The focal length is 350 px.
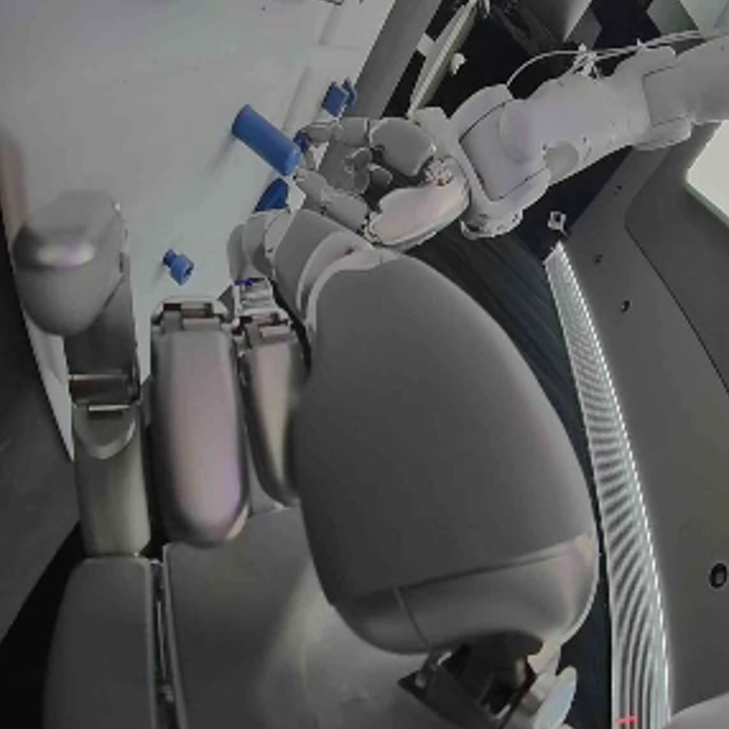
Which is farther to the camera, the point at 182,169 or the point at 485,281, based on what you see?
the point at 485,281

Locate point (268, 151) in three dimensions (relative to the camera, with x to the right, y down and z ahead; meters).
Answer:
(-0.050, -0.088, 0.160)

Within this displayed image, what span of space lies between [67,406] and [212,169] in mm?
147

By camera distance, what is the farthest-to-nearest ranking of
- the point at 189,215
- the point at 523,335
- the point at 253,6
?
the point at 523,335 > the point at 189,215 > the point at 253,6

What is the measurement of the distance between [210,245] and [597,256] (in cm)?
259.7

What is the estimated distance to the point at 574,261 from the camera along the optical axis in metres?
2.316

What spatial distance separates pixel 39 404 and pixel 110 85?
14.9 cm

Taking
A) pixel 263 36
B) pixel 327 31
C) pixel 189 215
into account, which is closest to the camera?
pixel 263 36

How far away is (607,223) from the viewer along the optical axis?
204.5 centimetres

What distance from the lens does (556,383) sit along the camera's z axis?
1.895 metres

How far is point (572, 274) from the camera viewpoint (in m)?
2.287

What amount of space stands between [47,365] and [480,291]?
6.731 feet

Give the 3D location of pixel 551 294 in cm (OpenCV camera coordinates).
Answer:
(141.2, -38.1, 235.4)

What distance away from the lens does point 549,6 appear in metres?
0.920

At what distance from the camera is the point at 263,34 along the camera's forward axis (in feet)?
0.463

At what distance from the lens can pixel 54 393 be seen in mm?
142

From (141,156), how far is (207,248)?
12.5 cm

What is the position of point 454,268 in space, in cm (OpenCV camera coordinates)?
(53.4, -43.7, 194.1)

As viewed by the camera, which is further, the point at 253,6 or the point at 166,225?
the point at 166,225

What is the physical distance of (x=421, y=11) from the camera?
449 millimetres

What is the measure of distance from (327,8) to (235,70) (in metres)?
0.104

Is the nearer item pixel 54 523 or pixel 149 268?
pixel 149 268

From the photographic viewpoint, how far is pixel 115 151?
9.2 centimetres
